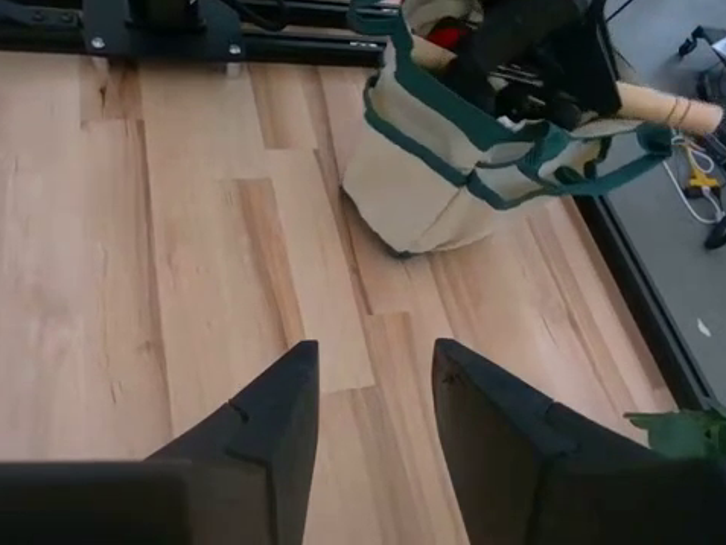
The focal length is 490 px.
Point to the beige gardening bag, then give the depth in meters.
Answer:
[452,174], 0.303 meters

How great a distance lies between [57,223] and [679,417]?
0.393 meters

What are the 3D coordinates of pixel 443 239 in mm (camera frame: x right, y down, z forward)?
(57, -23, 357)

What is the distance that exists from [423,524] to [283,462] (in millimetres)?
285

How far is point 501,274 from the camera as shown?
1.381ft

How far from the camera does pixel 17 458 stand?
255 millimetres

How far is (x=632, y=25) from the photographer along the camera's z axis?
259.5 cm

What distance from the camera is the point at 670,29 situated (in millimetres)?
2680

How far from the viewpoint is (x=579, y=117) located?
0.996 ft

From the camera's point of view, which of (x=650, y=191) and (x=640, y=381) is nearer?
(x=640, y=381)

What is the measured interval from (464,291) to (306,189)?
0.152 m

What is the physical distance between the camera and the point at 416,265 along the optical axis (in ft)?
1.307

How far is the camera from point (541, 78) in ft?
1.010

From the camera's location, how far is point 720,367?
1.655 meters

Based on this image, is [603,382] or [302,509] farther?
[603,382]

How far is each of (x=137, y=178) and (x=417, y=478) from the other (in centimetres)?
28.8

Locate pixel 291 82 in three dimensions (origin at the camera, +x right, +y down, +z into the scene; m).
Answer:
(-0.066, -0.173, 0.448)

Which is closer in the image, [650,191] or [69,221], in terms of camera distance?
[69,221]
